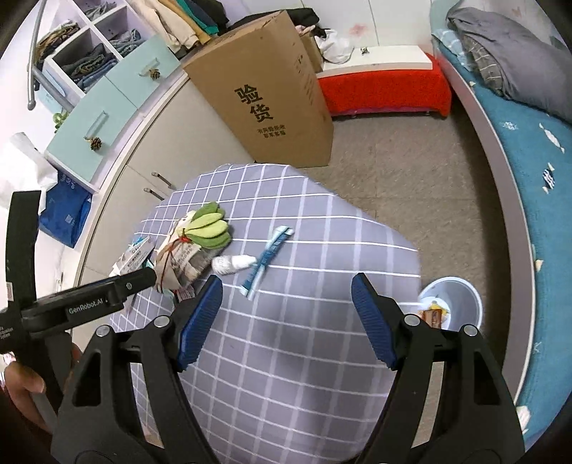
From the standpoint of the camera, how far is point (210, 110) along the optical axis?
95.7 cm

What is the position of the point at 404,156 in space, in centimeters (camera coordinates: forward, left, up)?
(104.3, -64.0, 34.7)

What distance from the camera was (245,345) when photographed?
0.234 m

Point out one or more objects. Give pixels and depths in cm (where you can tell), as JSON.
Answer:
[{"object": "tall cardboard box", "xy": [272, 96], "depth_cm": 85.6}, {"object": "small white bottle", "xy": [229, 265], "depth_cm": 27.2}, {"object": "blue wrapper", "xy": [266, 255], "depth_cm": 26.8}, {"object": "white bin", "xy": [452, 303], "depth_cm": 59.6}, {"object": "bed", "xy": [529, 150]}, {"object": "red bench", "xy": [383, 86], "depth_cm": 96.9}]

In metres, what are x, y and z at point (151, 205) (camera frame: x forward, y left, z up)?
(0.723, 0.513, 0.053)

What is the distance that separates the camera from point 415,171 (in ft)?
3.226

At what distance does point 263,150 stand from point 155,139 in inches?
24.75

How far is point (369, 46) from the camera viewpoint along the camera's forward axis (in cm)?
101.7

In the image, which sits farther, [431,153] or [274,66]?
[431,153]

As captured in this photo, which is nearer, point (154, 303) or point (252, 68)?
point (154, 303)

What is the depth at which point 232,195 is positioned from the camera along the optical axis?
1.163ft

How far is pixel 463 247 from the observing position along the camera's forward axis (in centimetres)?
73.3

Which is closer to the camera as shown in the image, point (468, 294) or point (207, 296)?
point (207, 296)

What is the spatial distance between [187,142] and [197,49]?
0.576m

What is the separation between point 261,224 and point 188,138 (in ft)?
2.548

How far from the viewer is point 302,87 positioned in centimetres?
81.8

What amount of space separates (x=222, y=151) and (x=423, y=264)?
3.610 ft

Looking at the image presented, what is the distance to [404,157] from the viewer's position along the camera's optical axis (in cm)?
103.9
